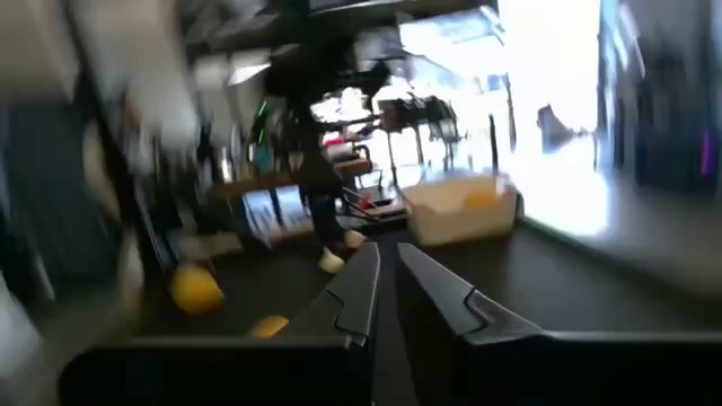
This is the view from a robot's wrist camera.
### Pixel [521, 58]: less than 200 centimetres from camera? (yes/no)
No.

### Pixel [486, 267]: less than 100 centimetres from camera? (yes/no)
Yes.

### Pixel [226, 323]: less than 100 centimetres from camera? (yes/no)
Yes.

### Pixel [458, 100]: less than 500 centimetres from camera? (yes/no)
Yes.

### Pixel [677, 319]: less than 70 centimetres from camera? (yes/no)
Yes.

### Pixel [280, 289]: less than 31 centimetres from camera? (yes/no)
No.

